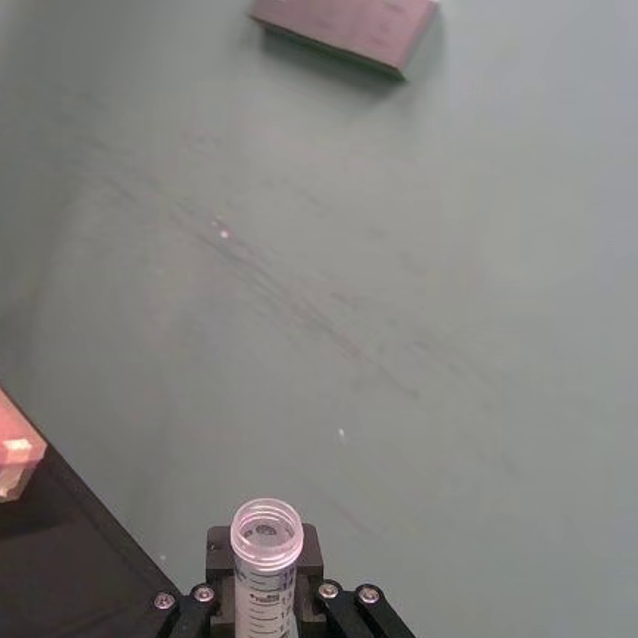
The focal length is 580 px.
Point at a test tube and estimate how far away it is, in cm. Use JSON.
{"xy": [265, 524], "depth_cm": 14.6}
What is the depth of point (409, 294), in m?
0.703
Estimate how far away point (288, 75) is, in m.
0.800
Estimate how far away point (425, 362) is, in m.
0.690
